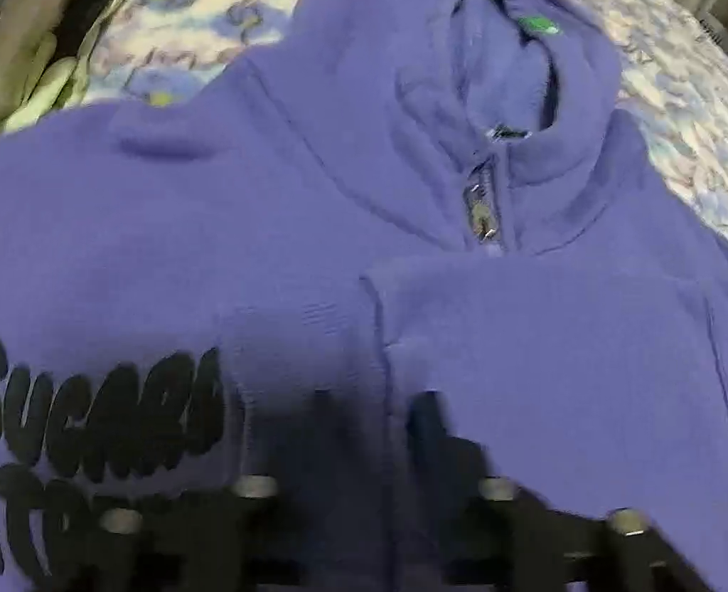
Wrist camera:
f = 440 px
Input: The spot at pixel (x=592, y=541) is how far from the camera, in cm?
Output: 6.7
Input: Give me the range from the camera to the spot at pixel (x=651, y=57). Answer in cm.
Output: 34.9
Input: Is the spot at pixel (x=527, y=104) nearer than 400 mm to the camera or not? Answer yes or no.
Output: Yes.
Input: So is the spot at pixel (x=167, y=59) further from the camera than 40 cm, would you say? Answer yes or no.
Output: No.
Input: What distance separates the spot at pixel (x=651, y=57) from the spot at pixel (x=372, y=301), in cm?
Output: 45.6
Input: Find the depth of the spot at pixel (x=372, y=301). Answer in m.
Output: 0.142
